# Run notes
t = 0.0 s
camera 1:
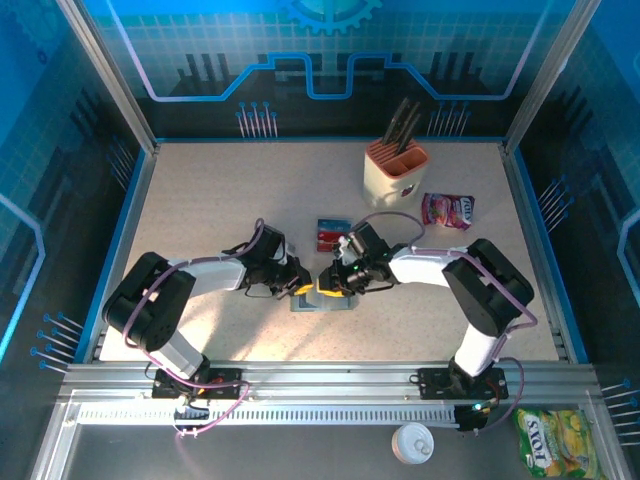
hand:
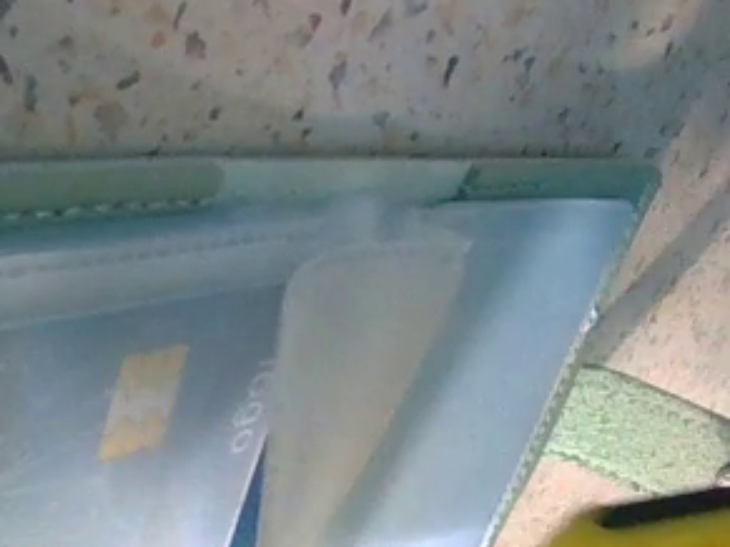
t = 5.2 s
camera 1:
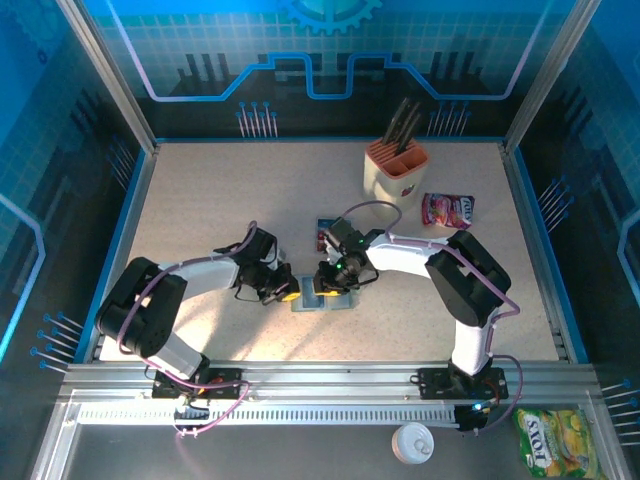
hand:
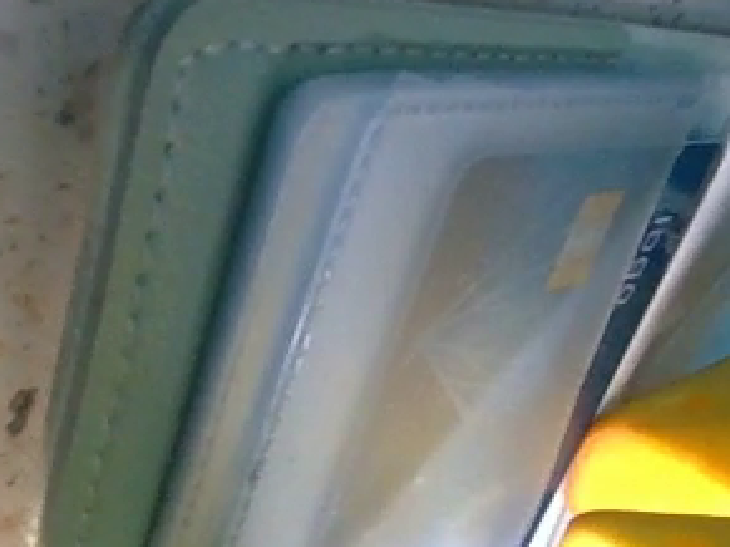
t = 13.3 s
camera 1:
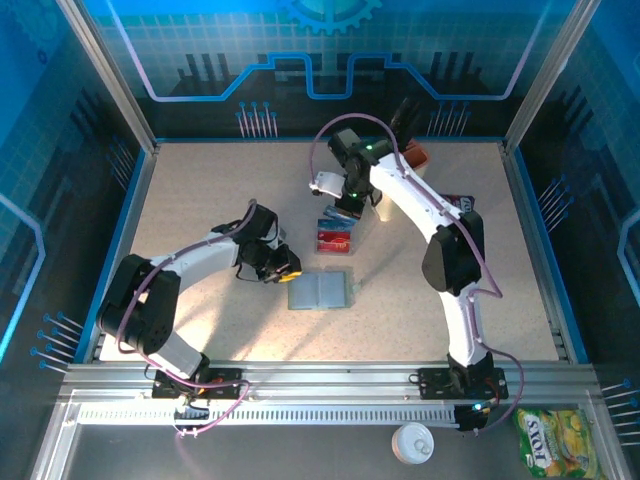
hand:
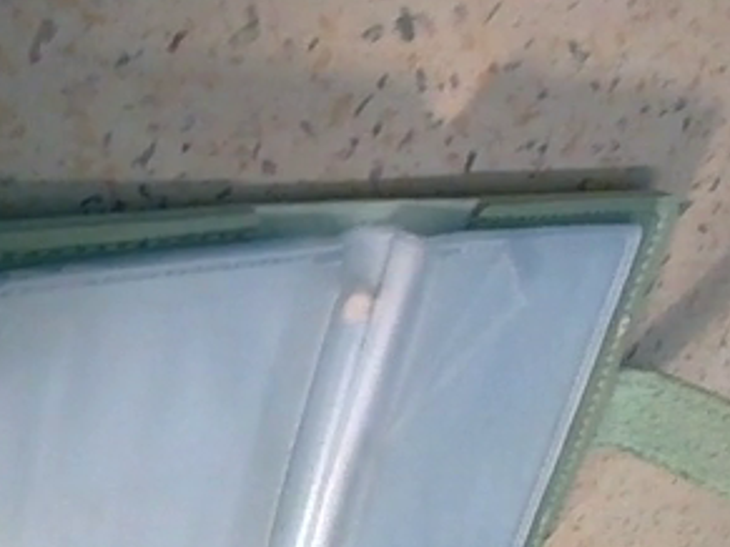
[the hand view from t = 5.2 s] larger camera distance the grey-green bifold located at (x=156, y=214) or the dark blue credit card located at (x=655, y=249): The dark blue credit card
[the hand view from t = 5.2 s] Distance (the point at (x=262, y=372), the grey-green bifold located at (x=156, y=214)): 2 cm
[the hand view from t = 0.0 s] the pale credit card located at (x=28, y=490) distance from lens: 8 cm
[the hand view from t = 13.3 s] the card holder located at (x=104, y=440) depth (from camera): 12 cm
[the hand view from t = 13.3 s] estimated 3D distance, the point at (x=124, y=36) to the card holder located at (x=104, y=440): 5 cm
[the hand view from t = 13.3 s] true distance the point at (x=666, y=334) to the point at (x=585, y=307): 6 cm
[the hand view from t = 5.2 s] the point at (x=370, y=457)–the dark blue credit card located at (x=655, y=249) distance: 5 cm
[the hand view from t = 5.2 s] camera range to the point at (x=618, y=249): 12 cm
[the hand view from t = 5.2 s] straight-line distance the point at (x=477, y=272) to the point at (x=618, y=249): 3 cm
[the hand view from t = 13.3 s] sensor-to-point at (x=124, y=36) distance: 11 cm
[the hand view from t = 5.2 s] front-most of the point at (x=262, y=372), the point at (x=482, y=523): The point at (x=262, y=372)
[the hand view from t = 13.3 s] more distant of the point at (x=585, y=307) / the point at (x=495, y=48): The point at (x=585, y=307)
